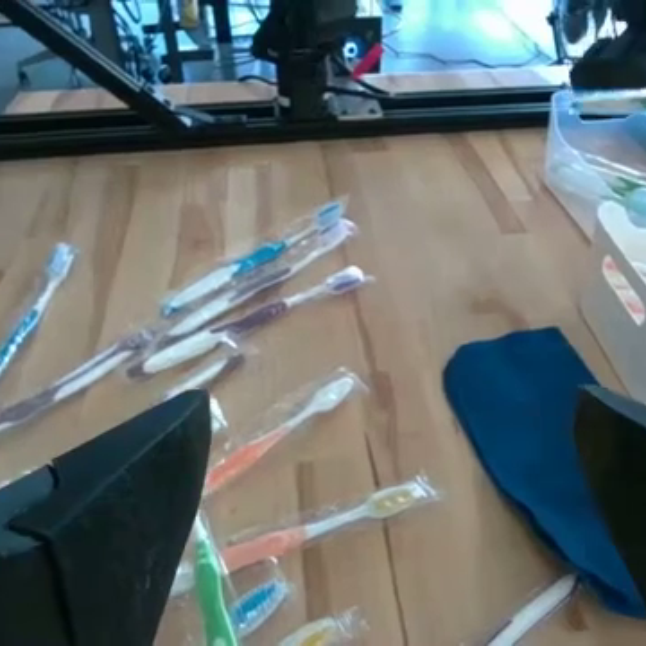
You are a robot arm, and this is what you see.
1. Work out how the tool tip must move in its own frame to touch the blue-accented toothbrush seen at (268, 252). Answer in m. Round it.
Move the gripper 0.08 metres left, 0.07 metres down and 0.38 metres forward.
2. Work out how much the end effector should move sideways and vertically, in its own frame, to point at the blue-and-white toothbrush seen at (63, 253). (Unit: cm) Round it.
Shift 25 centimetres left and 6 centimetres down.
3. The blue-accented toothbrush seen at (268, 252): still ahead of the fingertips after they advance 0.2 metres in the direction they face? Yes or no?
Yes
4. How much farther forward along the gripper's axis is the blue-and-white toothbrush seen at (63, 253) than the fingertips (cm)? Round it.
37 centimetres forward.
